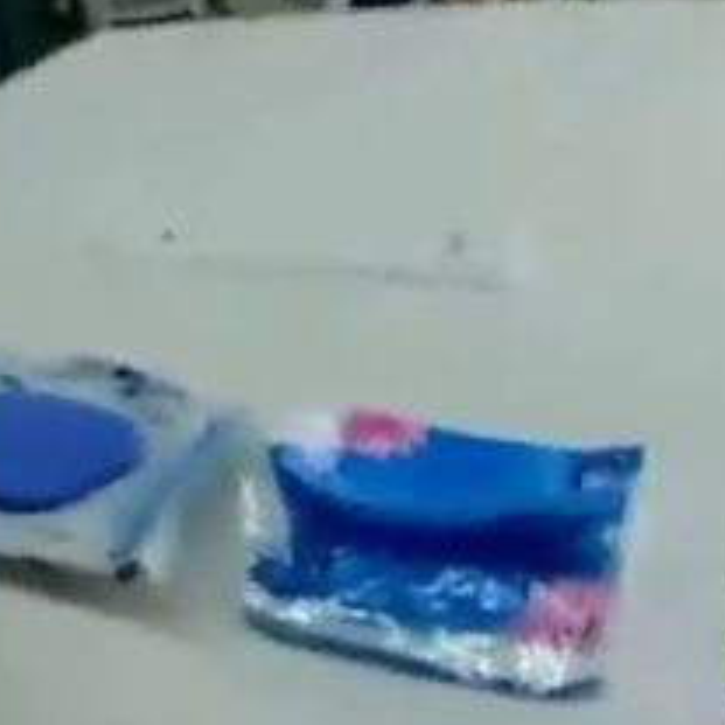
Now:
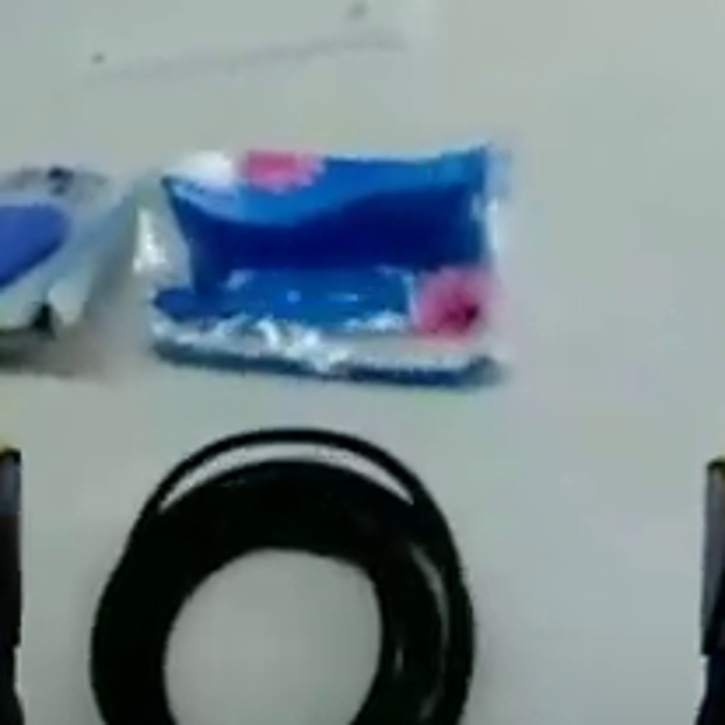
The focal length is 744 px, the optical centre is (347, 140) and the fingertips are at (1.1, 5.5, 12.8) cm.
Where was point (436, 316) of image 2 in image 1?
[550, 629]
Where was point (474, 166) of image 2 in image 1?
[609, 497]
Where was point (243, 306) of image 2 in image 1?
[344, 588]
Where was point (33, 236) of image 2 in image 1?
[103, 451]
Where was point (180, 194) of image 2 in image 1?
[287, 465]
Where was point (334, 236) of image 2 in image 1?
[450, 534]
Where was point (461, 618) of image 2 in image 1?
out of view
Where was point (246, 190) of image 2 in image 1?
[348, 457]
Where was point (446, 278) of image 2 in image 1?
[563, 589]
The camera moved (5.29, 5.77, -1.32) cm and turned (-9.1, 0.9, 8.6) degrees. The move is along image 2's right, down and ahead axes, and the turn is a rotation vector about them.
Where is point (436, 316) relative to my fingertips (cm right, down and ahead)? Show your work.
In image 1: (550, 629)
Lens distortion: too large to triangulate
Estimated depth: about 23.0 cm
Right of the camera: about 2.8 cm
Down from the camera: about 5.6 cm
Offset = (right, down, depth) - fingertips = (2.8, 5.6, 23.0) - (1.1, 5.5, 12.8) = (1.7, 0.1, 10.2) cm
Between the fingers? no
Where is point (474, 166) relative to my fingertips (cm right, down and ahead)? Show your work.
In image 1: (609, 497)
Lens distortion: too large to triangulate
Estimated depth: about 22.9 cm
Right of the camera = (x - centre x) * depth / focal length = (474 - 347) * 22.9 / 744 = 3.9 cm
Down from the camera = (y - centre y) * depth / focal length = (166 - 140) * 22.9 / 744 = 0.8 cm
Offset = (right, down, depth) - fingertips = (3.9, 0.8, 22.9) - (1.1, 5.5, 12.8) = (2.8, -4.7, 10.1) cm
Between the fingers? no
